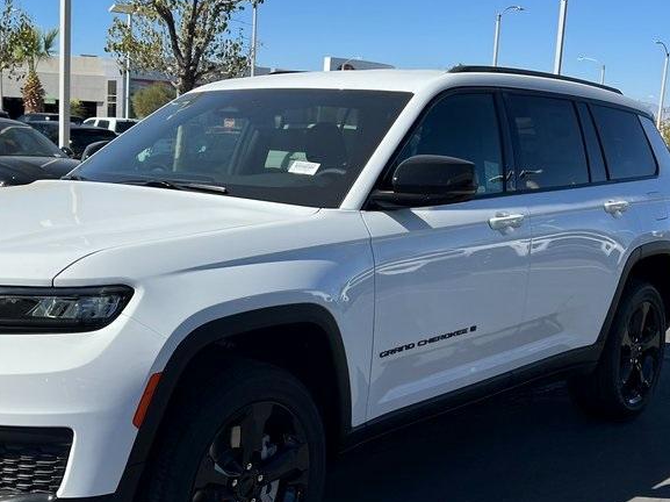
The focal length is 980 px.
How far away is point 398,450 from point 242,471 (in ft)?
6.58

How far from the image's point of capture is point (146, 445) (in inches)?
110

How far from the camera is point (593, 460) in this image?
513cm

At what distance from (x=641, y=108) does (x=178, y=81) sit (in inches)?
767

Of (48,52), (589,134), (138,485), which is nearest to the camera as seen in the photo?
(138,485)

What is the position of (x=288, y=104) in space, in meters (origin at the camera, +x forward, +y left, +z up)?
(4.32, 0.21, 0.65)

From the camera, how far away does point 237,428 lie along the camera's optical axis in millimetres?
3157

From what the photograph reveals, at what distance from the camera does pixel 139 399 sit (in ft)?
8.94

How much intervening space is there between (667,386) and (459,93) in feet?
11.2

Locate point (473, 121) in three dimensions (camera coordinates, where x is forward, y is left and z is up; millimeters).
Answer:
(4421, -603, 569)

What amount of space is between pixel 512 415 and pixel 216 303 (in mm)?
3339

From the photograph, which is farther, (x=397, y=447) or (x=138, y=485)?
(x=397, y=447)

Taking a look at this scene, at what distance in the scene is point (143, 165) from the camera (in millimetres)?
4353

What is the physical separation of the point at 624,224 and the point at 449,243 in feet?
5.78

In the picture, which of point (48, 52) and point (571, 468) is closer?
point (571, 468)

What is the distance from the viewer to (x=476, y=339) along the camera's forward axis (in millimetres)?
4229

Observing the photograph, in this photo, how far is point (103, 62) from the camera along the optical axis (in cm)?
6597

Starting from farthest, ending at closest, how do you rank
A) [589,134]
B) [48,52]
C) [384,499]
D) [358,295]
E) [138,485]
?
[48,52], [589,134], [384,499], [358,295], [138,485]

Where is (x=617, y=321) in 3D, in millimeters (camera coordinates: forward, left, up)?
(5481, -1524, -386)

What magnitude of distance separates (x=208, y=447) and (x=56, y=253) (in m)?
0.77

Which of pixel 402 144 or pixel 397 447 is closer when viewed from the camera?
pixel 402 144

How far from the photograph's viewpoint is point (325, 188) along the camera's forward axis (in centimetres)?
374

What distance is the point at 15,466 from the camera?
2.69m
